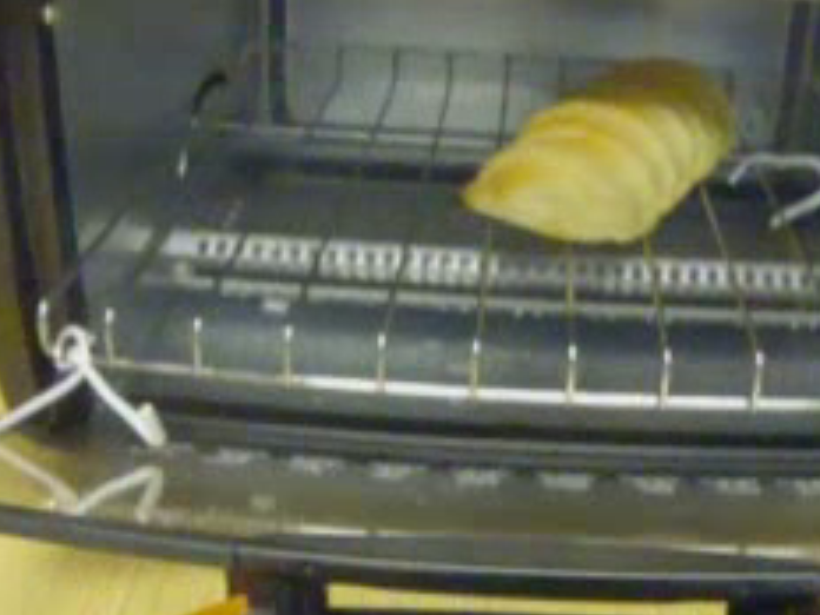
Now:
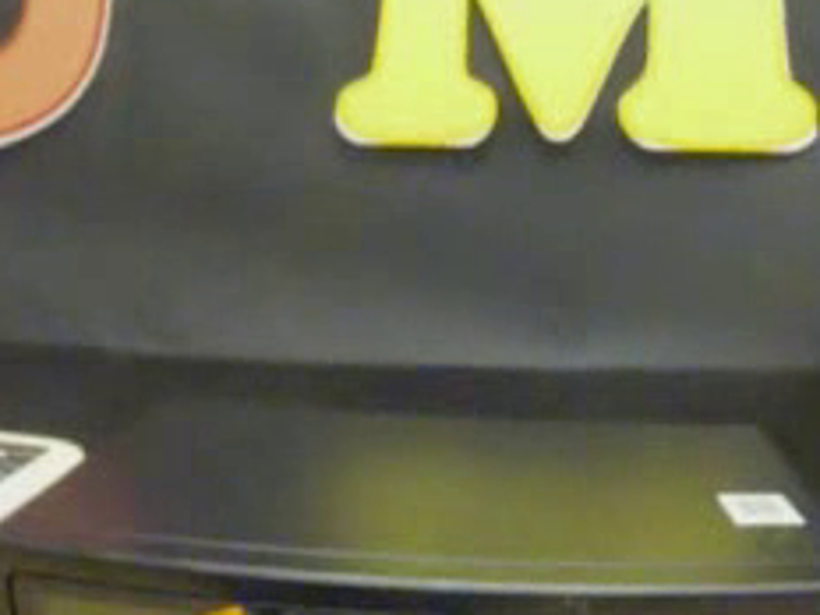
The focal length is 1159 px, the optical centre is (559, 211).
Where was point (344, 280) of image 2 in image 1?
out of view
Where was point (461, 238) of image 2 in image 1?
out of view
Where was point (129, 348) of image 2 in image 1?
out of view
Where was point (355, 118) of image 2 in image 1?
out of view
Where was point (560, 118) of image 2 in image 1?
out of view
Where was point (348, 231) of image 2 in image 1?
out of view
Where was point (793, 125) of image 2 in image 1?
out of view
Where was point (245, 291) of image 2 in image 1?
out of view
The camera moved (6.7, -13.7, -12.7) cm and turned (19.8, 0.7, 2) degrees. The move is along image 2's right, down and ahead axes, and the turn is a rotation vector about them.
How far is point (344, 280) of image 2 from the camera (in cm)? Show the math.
In image 1: out of view, so can't triangulate
Estimated depth ≈ 78.7 cm
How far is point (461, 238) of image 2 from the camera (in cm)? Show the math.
In image 1: out of view, so can't triangulate
Estimated depth ≈ 80.2 cm
